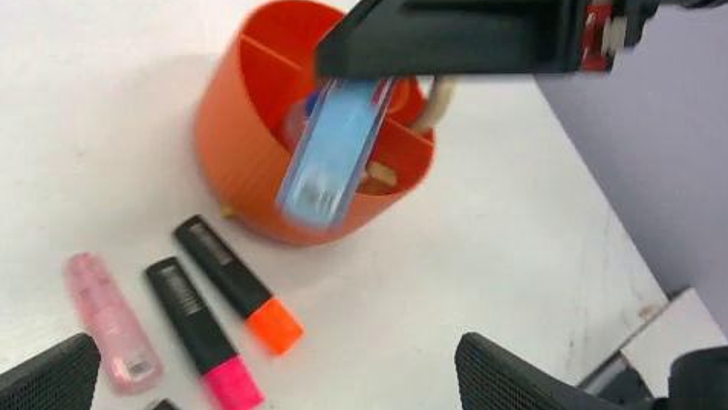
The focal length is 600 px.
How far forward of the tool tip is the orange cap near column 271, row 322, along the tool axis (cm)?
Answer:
15.3cm
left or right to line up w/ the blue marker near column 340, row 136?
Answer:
right
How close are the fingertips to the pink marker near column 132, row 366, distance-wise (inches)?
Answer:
7.9in
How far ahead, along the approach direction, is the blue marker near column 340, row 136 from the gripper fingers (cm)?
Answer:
9.2cm
